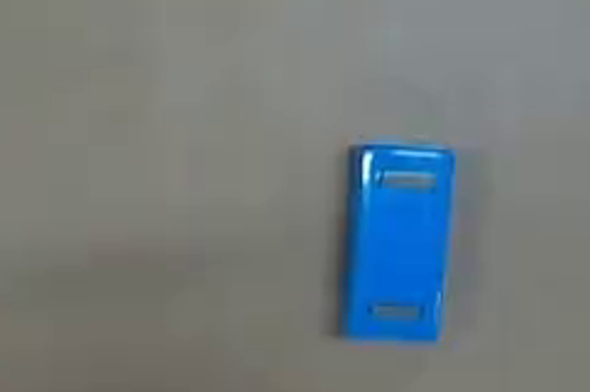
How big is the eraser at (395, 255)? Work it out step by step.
True size ≈ 10.8 cm
Endpoints: (390, 341), (402, 146)
Size in the image = √((402 - 390)² + (341 - 146)²) = 195 px
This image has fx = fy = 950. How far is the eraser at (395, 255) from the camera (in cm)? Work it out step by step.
Distance from the camera = focal length × true size / size in the image = 950 × 10.8 / 195 = 52.6 cm
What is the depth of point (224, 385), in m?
0.57
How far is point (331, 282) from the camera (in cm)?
55.8
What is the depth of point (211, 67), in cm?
53.5
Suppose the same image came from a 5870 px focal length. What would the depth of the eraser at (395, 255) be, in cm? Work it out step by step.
Distance from the camera = focal length × true size / size in the image = 5870 × 10.8 / 195 = 325.1 cm
